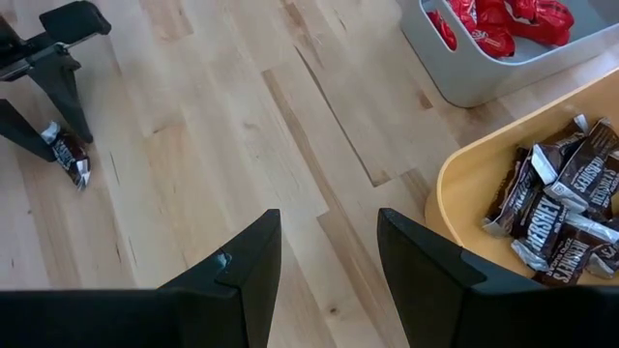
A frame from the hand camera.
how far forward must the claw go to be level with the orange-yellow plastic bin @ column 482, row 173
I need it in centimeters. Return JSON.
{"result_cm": 15.8}
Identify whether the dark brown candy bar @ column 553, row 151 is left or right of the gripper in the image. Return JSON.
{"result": "right"}
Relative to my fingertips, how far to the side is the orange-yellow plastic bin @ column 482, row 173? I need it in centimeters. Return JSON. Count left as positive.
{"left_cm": -14.0}
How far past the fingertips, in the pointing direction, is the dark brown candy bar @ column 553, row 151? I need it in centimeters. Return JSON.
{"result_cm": 14.6}
